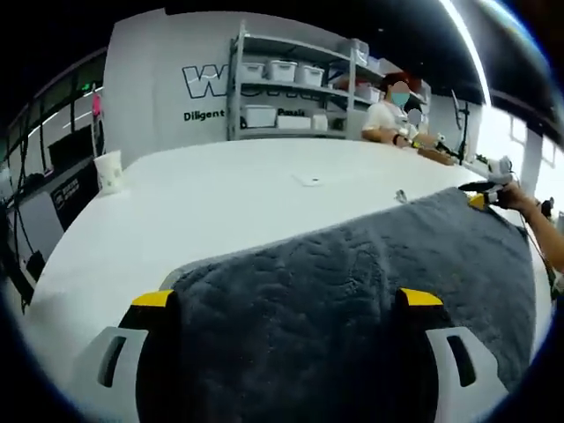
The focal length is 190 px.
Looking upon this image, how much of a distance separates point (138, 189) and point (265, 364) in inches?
14.38

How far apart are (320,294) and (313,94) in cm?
298.5

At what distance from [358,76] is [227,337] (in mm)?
3489

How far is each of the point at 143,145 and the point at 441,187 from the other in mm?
2581

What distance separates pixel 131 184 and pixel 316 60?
287.3cm

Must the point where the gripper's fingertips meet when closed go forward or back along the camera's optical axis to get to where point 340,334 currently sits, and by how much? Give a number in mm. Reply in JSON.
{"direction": "back", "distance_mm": 33}

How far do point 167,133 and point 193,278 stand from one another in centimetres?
238.2

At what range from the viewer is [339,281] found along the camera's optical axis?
13.1 centimetres

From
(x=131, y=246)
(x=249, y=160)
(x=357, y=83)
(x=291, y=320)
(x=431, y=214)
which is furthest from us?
(x=357, y=83)

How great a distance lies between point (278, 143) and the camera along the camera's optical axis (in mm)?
710

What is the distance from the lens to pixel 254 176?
341 millimetres

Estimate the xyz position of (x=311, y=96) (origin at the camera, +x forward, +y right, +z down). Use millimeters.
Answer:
(2442, 390, -1749)

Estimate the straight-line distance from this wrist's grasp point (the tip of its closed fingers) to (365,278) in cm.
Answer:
6.6

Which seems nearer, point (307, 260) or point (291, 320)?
point (291, 320)

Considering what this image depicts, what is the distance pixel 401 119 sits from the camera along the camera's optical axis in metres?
1.145

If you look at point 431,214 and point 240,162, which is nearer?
point 431,214

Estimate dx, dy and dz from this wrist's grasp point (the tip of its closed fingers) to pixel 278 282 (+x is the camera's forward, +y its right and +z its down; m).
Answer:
(0.004, -0.002, 0.000)

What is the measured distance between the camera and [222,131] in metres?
2.143

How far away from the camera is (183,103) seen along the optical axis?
1.747 meters

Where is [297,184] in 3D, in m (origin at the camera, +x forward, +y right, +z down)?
(0.317, 0.020, -0.046)

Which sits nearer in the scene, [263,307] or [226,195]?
[263,307]

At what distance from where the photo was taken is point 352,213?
9.27 inches

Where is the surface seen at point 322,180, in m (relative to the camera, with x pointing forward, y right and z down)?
(0.343, 0.068, -0.059)

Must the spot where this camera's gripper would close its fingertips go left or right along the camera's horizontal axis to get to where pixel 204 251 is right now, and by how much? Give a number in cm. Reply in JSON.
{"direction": "left", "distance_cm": 7.3}

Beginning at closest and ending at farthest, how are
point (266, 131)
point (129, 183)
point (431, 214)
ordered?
point (431, 214), point (129, 183), point (266, 131)

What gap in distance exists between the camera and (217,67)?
1706mm

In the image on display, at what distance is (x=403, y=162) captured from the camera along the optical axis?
61.2cm
